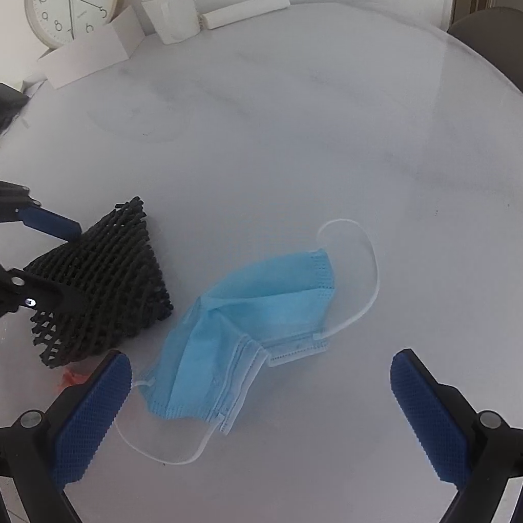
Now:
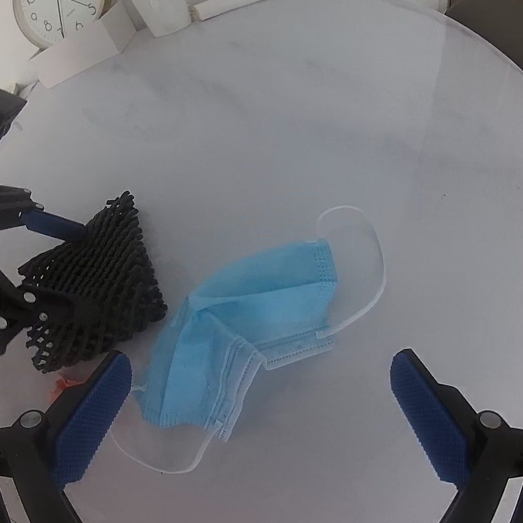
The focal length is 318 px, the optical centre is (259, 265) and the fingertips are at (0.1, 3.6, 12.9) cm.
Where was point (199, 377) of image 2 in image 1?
[206, 372]
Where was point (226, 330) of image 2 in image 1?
[234, 329]
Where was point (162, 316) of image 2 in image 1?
[168, 315]
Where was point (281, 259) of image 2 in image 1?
[286, 266]
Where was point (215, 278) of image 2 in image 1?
[226, 282]
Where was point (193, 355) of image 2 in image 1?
[202, 351]
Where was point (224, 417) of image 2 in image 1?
[226, 411]
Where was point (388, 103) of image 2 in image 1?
[388, 119]
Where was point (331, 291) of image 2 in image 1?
[328, 297]
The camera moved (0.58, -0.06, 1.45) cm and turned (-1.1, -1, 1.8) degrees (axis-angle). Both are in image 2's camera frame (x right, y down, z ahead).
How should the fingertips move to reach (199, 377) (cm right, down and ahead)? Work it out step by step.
Same point in image 1: (206, 372)
Lens distortion: too large to triangulate
Depth ≈ 14.2 cm
Right of the camera ≈ -2.8 cm
Down from the camera ≈ 5.3 cm
Offset = (right, down, depth) - fingertips = (-2.8, 5.3, 14.2) - (0.1, 3.6, 12.9) = (-2.9, 1.7, 1.3) cm
Between the fingers? no
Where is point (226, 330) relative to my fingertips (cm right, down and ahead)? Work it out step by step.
Same point in image 1: (234, 329)
Lens distortion: small
Corrected for the turn = (234, 329) rotated by (1.1, 1, -1.8) degrees = (242, 323)
Disparity in x = 242 - 226 = 16 px
Pixels from centre = 242 - 259 = -17 px
Depth = (focal length * move right - pixels from centre * move ahead) / disparity = (318 * 0.58 - (-17) * 1.45) / 16 = (184.44 - (-24.65)) / 16 = 209.09 / 16 = 13.1 cm
Right of the camera = (x - centre x) * depth / focal length = (226 - 259) * 13.1 / 318 = -1.4 cm
Down from the camera = (y - centre y) * depth / focal length = (330 - 265) * 13.1 / 318 = 2.7 cm
Offset = (right, down, depth) - fingertips = (-1.4, 2.7, 13.1) - (0.1, 3.6, 12.9) = (-1.5, -0.9, 0.2) cm
Between the fingers? yes
